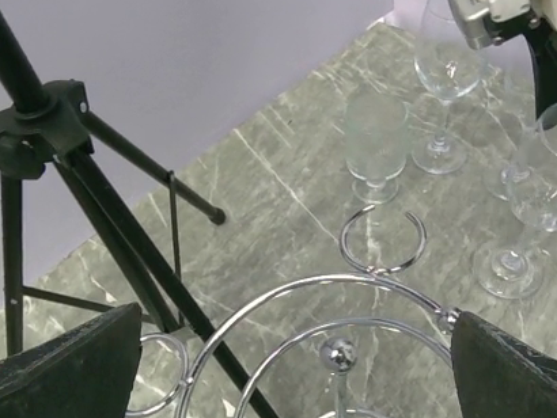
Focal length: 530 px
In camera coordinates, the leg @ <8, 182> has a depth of 32.7 cm.
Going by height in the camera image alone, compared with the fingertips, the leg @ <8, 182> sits higher.
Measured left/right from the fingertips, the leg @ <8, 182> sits 18.7 cm to the left.
